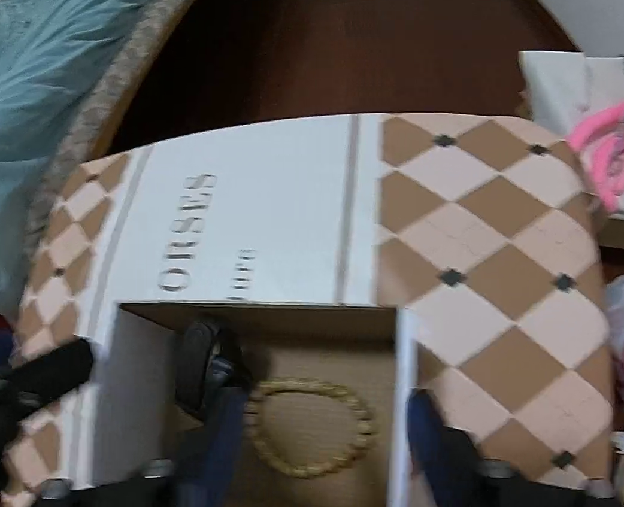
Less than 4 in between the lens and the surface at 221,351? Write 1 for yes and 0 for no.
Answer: 0
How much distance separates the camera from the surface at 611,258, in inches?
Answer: 23.1 in
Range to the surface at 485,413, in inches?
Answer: 7.7 in
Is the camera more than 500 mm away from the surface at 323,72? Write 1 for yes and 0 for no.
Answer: 1
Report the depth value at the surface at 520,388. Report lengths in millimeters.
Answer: 195 mm
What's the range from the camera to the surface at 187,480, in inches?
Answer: 2.8 in
